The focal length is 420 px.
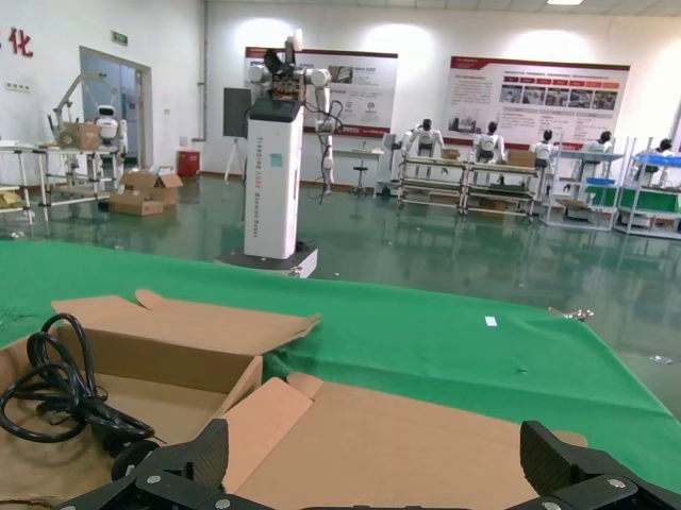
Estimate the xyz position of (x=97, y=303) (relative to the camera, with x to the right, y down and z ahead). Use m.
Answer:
(-0.347, 0.065, 0.585)

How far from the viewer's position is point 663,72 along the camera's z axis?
5.672 meters

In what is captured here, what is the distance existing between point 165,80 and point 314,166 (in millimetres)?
2595

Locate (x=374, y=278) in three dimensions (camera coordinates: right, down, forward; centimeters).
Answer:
(24.7, 17.0, 330.7)

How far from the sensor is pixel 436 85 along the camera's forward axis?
625.6 cm

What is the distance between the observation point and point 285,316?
2.152 feet

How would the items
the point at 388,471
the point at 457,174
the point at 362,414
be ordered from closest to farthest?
the point at 388,471 → the point at 362,414 → the point at 457,174

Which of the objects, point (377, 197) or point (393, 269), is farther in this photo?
point (377, 197)

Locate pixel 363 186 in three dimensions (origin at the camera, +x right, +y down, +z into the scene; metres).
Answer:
(0.328, -1.135, 6.669)

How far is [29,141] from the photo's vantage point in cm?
467.6

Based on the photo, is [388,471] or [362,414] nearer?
[388,471]

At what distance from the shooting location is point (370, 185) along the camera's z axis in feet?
21.785

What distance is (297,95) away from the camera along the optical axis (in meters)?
2.568

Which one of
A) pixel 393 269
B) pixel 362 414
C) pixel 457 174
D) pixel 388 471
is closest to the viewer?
pixel 388 471

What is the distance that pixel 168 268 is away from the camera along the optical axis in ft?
2.727

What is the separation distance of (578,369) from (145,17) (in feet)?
22.986

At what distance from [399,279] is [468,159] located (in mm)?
3423

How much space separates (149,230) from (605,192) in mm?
5640

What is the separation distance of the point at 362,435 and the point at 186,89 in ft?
24.015

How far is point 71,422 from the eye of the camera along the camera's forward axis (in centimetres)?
39.2

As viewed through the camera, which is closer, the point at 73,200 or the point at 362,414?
the point at 362,414

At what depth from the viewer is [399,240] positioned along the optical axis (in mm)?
4436

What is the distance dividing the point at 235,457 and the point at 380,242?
4022 mm
